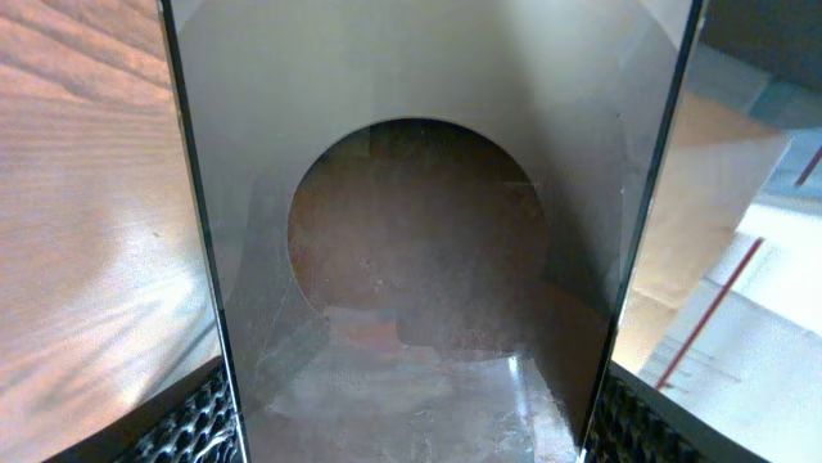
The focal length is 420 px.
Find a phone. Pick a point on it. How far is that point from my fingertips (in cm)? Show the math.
Where the fingertips would meet: at (410, 379), depth ≈ 9.5 cm
Phone: at (427, 135), depth ≈ 6.6 cm
Forward = object depth - fingertip depth = 6.6 - 9.5 = -2.9 cm
Right of the fingertips ≈ 0.3 cm
Down from the fingertips ≈ -4.9 cm
Total distance = √(forward² + right² + down²) = √((-2.9)² + 0.3² + (-4.9)²) = 5.7 cm
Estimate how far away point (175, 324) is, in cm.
43.3
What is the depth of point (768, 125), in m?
0.82
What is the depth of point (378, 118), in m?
0.07
